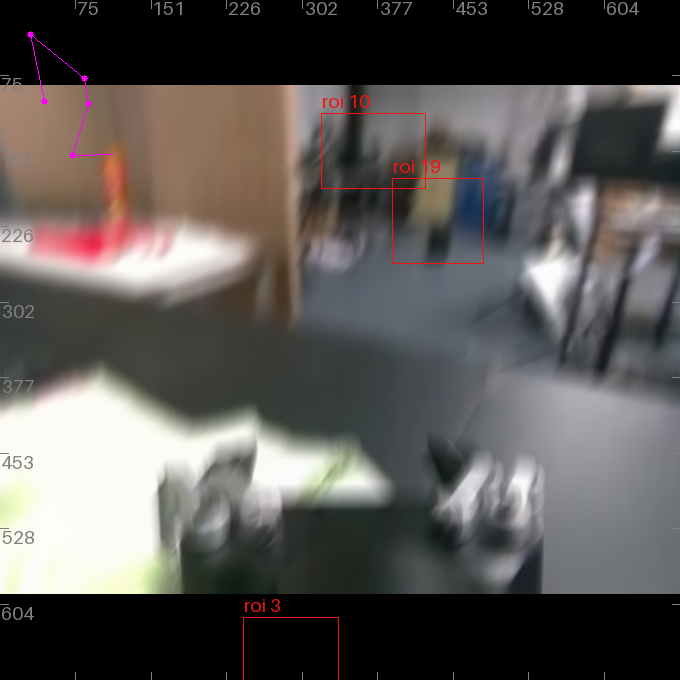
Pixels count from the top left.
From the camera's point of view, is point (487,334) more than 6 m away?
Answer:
no
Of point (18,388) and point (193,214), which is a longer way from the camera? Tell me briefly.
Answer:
It would be point (193,214).
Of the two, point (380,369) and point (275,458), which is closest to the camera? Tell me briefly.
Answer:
Pretty sure it's point (275,458).
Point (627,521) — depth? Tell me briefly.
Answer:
Looks like 0.317 m.
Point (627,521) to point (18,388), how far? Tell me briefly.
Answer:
approx 0.577 m
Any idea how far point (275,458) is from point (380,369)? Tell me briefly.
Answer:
About 0.215 m, straight-line.
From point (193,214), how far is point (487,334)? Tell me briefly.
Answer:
Around 2.177 m.
